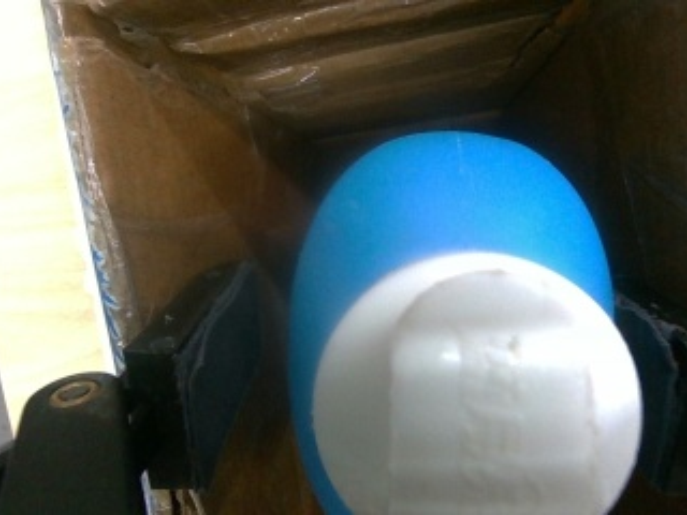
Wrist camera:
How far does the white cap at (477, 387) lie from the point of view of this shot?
Roughly 54 mm from the viewpoint.
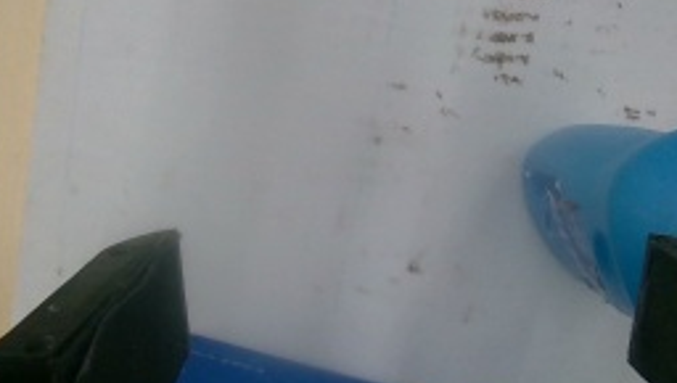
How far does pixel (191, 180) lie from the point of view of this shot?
Roughly 346 mm from the viewpoint.
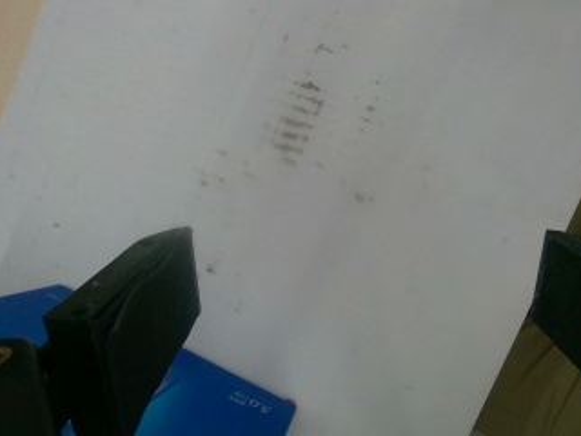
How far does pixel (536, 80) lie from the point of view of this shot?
Roughly 300 mm from the viewpoint.
